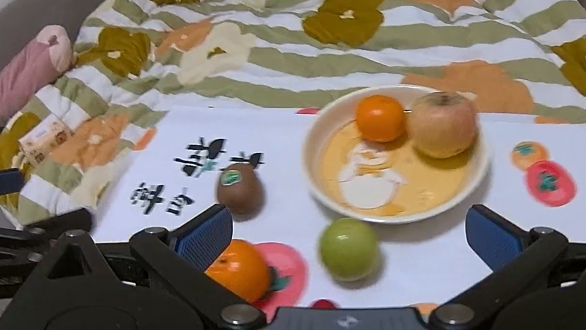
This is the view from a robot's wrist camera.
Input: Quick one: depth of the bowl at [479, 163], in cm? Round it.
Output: 35
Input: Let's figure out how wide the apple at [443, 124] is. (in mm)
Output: 74
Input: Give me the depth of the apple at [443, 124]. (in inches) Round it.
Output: 14
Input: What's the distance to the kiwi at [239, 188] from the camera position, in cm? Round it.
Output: 36
